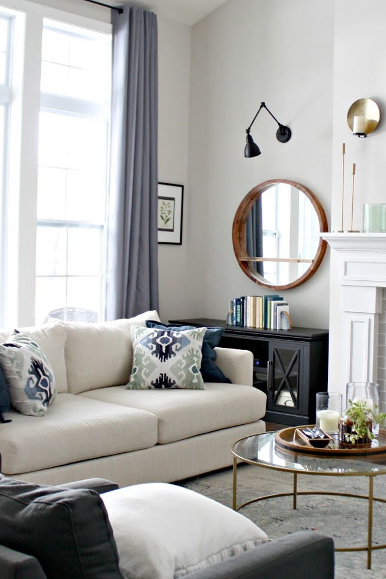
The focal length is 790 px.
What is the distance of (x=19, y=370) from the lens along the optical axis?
11.8ft

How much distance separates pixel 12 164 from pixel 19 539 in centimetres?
408

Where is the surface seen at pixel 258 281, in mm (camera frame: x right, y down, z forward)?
(485, -58, 5805)

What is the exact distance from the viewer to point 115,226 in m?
5.56

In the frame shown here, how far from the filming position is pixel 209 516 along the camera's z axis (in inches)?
69.9

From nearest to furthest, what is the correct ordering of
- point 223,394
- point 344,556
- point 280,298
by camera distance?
point 344,556
point 223,394
point 280,298

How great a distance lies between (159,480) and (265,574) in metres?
2.32

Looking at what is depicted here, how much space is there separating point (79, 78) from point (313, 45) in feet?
5.50

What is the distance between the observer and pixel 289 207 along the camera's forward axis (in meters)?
5.61

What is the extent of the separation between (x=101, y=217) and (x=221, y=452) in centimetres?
228

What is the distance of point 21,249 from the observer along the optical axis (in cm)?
516

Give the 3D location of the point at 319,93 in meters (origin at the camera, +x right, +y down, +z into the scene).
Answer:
(0.88, -1.36, 5.41)

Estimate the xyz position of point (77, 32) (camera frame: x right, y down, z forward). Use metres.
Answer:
(-0.81, -1.81, 5.53)

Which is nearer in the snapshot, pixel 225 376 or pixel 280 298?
pixel 225 376

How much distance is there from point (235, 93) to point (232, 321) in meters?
1.76

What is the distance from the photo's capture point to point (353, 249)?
4.76 metres

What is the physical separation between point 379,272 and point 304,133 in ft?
4.43

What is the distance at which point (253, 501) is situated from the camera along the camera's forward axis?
3.61 m

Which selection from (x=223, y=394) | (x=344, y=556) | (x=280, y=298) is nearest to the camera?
(x=344, y=556)

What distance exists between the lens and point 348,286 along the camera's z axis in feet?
15.8

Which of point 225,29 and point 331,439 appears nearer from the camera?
point 331,439

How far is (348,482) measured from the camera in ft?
13.3

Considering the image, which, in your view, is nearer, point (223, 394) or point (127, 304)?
point (223, 394)
